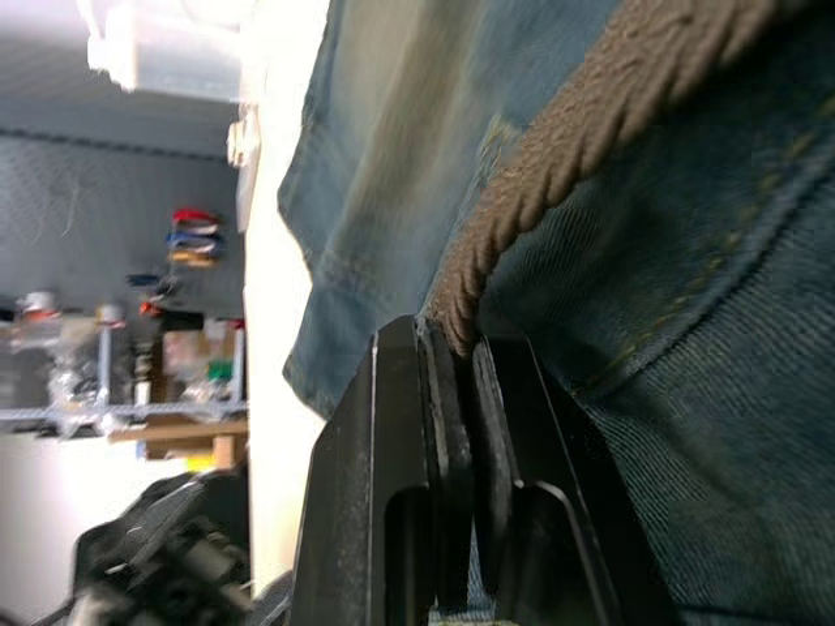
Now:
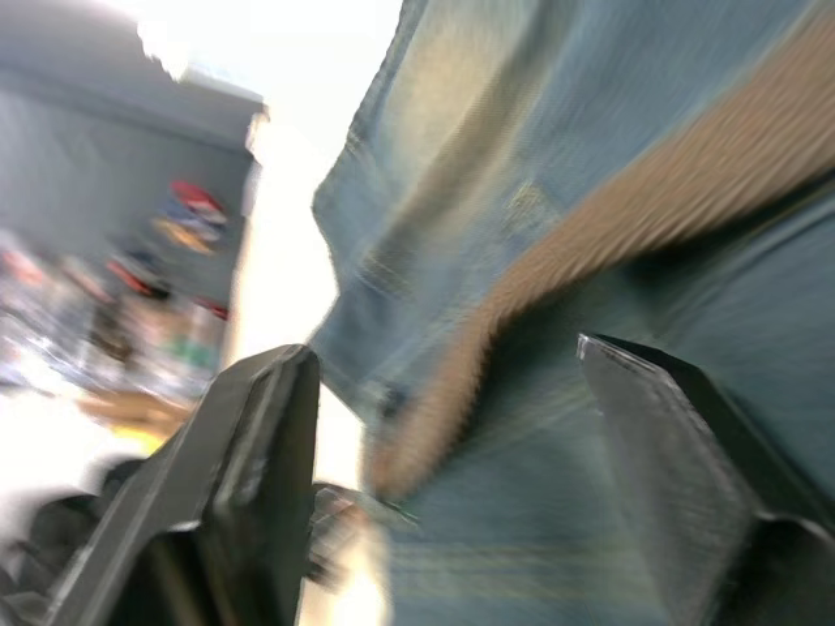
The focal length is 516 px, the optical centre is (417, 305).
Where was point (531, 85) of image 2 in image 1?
out of view
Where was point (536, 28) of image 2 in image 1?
out of view
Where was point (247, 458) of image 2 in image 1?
on the gripper
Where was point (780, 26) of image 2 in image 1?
out of view
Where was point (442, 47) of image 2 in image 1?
out of view
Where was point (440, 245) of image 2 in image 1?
[408, 227]
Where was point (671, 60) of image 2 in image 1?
out of view
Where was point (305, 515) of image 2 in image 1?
on the gripper
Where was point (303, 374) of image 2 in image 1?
on the gripper
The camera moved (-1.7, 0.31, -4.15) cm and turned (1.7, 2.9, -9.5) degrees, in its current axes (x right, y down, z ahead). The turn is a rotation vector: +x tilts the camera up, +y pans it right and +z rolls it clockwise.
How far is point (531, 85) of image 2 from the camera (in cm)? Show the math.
In image 1: out of view, so can't triangulate
Depth by eye ≈ 17.1 cm
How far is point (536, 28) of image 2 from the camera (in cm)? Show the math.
In image 1: out of view, so can't triangulate
Depth by eye ≈ 17.4 cm
